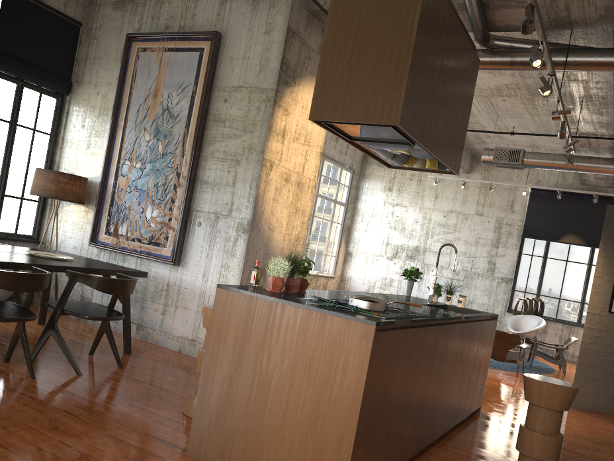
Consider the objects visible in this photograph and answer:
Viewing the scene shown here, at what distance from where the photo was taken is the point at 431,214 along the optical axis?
17.7 m

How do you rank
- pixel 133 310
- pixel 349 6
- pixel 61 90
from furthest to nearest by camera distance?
pixel 61 90 → pixel 133 310 → pixel 349 6

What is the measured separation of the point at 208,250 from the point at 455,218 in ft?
37.2

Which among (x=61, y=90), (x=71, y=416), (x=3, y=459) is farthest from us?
(x=61, y=90)

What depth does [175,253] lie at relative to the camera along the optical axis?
25.0 feet

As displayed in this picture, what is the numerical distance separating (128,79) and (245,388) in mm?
5923

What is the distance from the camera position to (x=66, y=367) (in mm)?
5868

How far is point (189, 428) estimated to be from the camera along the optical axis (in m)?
4.75

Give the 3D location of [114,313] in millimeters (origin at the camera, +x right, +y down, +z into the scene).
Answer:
(-2060, 886, 6193)

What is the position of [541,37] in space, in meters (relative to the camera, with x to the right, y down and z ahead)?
(2.06, -1.69, 5.27)

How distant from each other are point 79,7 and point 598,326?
9263 millimetres

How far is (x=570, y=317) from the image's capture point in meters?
15.7

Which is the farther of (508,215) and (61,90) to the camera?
(508,215)

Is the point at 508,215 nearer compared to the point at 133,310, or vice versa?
the point at 133,310

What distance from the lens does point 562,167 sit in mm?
12231

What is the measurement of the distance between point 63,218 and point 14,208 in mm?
688

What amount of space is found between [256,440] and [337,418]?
0.64 m

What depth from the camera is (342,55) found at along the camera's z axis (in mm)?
4027

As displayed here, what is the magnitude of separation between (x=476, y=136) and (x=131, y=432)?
42.2ft

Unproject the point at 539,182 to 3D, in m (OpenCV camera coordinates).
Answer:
(6.43, -1.32, 16.41)

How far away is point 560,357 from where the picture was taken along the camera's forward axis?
1329 centimetres

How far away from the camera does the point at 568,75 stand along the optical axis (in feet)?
27.3
